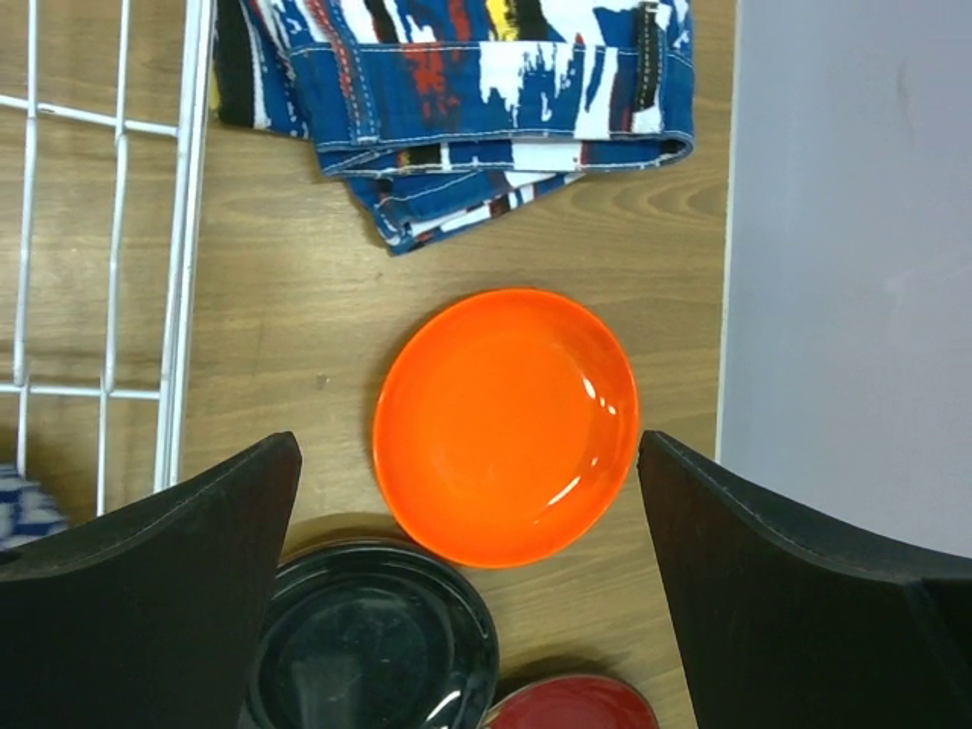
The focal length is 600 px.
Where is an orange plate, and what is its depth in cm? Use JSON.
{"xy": [508, 424], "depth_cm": 32.8}
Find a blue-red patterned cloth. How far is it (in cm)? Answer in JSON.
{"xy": [457, 110], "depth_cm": 25.9}
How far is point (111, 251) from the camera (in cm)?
25.4
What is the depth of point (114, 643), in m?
0.077
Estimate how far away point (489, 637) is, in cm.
31.7
